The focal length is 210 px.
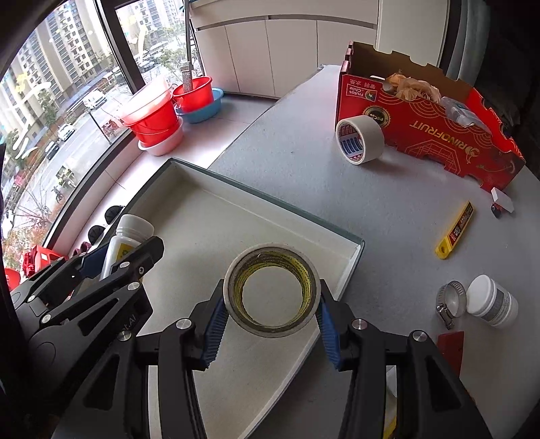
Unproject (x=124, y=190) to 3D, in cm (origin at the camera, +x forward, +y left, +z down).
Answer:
(102.0, 90.2, -24.9)

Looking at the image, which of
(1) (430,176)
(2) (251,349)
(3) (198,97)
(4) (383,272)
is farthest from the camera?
(3) (198,97)

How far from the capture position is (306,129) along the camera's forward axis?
25.0 cm

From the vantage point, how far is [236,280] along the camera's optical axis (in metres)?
0.103

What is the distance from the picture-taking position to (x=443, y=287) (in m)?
0.138

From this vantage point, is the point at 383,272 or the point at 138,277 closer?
the point at 138,277

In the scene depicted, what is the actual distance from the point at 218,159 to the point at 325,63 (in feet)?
3.249

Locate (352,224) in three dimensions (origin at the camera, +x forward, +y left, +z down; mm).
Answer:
(183, -74, -6)

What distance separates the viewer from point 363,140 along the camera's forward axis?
0.175 meters

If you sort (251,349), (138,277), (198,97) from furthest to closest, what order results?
(198,97), (251,349), (138,277)

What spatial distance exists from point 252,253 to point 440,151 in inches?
10.35

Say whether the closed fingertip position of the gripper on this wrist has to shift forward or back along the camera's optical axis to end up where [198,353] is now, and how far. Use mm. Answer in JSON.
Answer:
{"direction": "back", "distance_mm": 64}

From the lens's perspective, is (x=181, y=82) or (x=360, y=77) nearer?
(x=360, y=77)

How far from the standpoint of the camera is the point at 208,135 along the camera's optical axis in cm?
112.5

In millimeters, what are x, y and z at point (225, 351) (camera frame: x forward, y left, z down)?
(138, 36, 93)

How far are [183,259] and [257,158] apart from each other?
138mm

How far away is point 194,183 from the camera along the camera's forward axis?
0.690ft

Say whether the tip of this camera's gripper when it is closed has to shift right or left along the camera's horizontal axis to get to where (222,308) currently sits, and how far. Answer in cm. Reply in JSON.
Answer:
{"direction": "left", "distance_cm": 2.6}

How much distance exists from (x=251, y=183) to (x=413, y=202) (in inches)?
7.02

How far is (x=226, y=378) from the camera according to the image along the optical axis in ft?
0.419

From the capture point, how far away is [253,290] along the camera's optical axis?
160 mm

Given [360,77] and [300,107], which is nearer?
[360,77]

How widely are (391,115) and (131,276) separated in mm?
283

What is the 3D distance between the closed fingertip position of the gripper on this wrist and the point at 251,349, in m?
0.056

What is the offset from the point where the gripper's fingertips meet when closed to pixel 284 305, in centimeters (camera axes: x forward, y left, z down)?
(2.3, -0.8, 2.1)

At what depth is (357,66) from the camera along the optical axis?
0.976 feet

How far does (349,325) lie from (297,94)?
355mm
